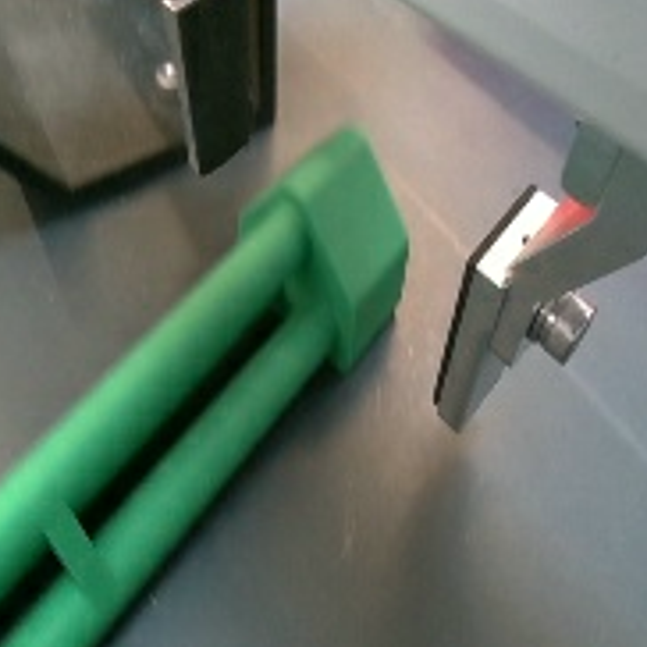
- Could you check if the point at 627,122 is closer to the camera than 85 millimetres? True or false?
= true
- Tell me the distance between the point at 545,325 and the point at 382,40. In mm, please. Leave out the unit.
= 166
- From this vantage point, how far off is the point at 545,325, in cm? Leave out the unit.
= 11.0
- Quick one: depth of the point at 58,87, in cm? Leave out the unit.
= 20.2
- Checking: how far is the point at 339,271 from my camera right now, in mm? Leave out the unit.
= 134
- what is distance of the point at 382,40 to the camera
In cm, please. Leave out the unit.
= 24.7
